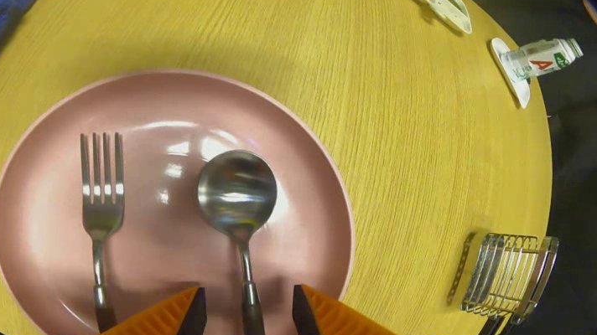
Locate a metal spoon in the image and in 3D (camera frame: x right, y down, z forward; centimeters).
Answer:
(237, 190), at (-3.1, 1.4, 13.6)

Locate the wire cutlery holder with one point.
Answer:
(506,274)

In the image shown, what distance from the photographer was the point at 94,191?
118 mm

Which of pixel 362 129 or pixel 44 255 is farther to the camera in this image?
pixel 362 129

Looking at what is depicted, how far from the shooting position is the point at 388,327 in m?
0.20

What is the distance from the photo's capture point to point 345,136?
199 millimetres

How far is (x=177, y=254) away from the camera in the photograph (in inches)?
5.40

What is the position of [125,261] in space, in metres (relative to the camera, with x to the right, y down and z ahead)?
(-0.099, 0.063, 0.124)

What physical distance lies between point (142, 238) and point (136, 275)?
2.8 centimetres

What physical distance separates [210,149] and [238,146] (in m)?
0.02

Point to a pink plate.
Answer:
(47, 224)

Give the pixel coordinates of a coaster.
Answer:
[508, 71]

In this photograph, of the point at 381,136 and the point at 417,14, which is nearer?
the point at 381,136

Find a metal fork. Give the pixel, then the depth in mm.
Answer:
[103,198], 120 mm

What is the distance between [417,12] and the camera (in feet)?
0.88

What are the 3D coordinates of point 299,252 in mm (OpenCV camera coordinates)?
(2, 61, 162)

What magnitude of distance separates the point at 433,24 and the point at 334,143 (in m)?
0.27

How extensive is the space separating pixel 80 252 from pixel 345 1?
331 mm

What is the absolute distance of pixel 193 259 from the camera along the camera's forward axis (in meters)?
0.14

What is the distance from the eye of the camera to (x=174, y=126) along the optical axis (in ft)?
0.46

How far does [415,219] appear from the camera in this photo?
0.717 feet
